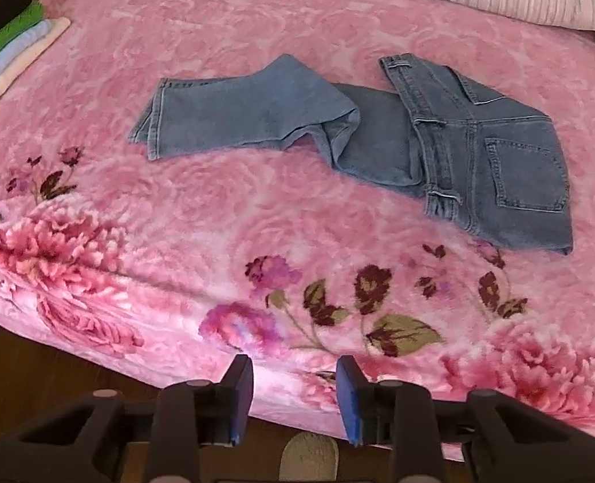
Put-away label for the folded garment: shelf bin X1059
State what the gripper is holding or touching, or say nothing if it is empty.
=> nothing
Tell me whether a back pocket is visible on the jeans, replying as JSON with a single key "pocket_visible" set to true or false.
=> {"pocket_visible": true}
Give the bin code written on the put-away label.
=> X1059
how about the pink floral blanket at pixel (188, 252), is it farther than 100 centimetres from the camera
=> No.
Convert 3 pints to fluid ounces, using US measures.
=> 48 fluid ounces
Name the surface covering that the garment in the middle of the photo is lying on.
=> a pink floral blanket
